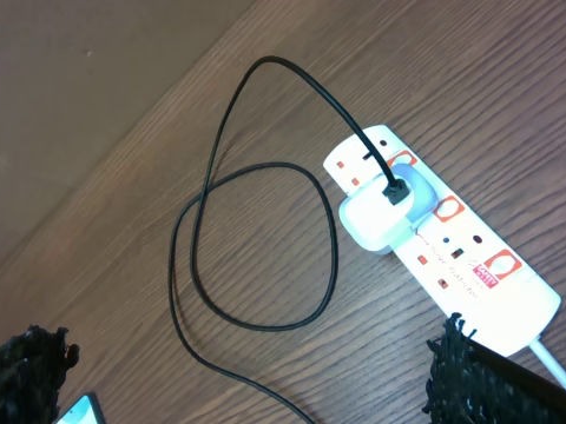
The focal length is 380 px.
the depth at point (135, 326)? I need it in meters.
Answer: 0.447 meters
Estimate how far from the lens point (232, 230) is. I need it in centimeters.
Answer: 41.7 centimeters
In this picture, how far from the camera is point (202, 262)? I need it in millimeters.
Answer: 425 millimeters
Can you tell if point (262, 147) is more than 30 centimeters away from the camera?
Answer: Yes
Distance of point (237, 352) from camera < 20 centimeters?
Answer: No
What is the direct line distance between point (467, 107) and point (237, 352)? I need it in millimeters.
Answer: 309 millimeters
